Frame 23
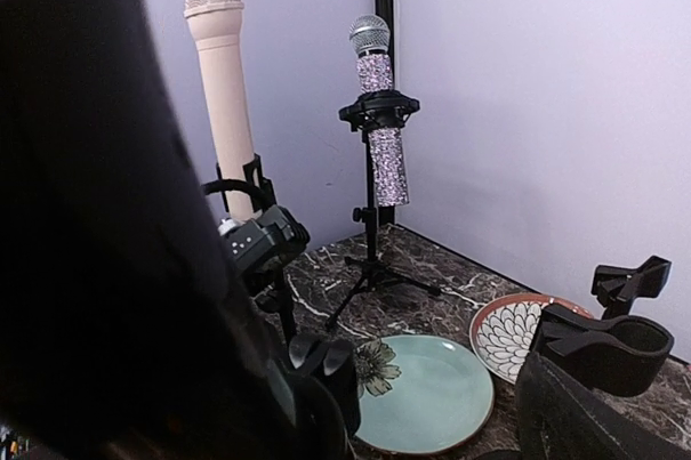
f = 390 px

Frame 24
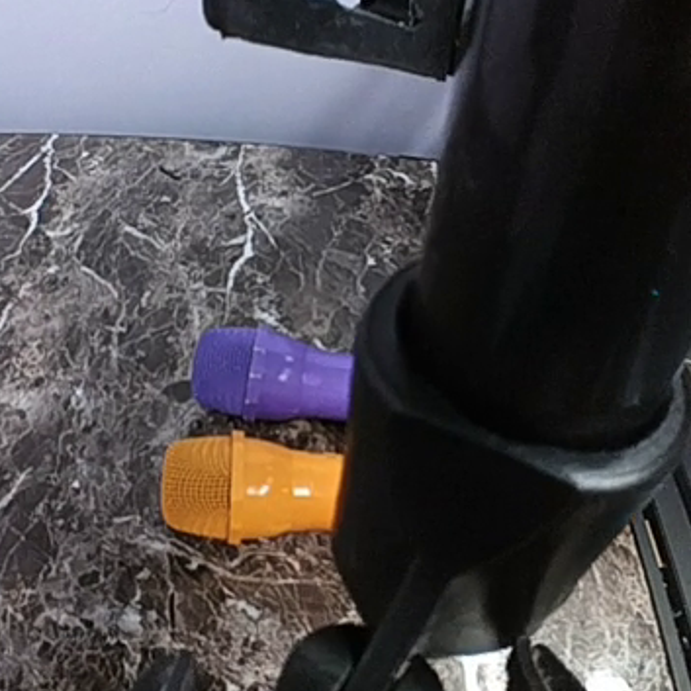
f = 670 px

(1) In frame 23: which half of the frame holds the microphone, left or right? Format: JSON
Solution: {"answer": "left"}
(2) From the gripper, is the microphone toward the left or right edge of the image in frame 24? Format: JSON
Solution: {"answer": "left"}
